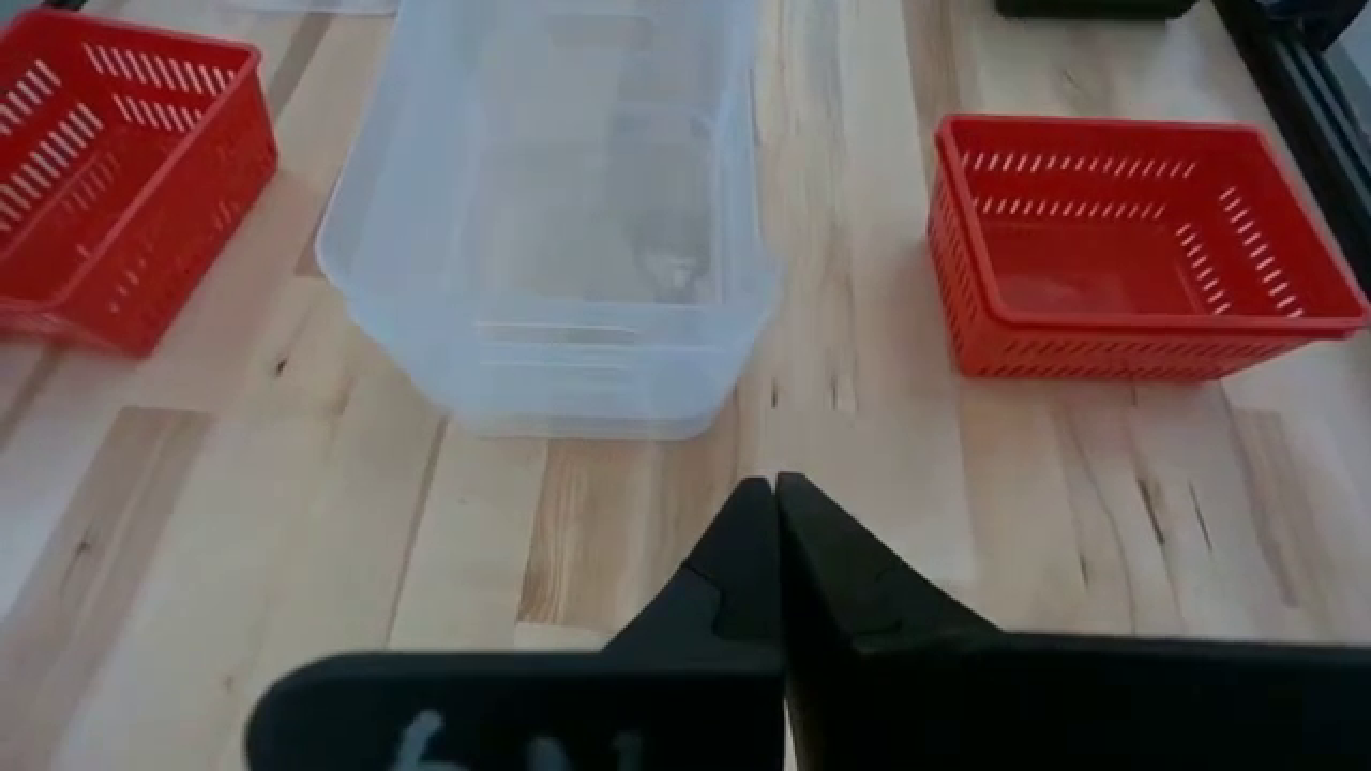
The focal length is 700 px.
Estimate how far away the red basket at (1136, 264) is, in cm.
32.4
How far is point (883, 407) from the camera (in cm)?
30.9
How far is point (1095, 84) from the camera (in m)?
0.431
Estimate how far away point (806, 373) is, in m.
0.315
